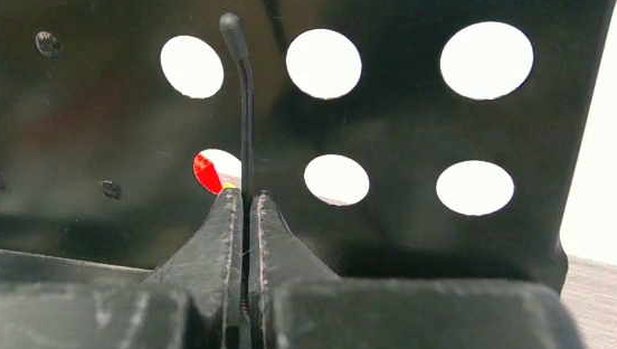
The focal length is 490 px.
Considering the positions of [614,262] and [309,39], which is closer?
[309,39]

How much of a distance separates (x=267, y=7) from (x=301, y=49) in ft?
0.055

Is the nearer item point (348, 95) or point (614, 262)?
point (348, 95)

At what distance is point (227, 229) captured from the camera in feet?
0.358

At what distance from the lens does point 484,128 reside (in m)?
0.155

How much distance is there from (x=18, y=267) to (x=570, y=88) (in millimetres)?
255

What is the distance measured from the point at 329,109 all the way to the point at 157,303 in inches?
5.22

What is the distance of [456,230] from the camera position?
17.9 cm

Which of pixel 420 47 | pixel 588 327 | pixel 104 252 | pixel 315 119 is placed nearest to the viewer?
pixel 420 47

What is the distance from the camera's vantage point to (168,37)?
0.514 feet

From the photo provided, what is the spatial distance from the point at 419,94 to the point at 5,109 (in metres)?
0.167

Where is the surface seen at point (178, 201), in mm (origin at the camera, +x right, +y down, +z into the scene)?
(-55, 12, 201)

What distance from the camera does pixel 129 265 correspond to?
231 mm

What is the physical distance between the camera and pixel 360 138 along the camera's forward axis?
16.6 cm

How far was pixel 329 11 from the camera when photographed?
0.142 m

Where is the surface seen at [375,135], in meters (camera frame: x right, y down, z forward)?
(0.022, -0.013, 0.164)

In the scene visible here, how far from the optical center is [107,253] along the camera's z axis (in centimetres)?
22.9

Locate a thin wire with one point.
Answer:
[244, 107]
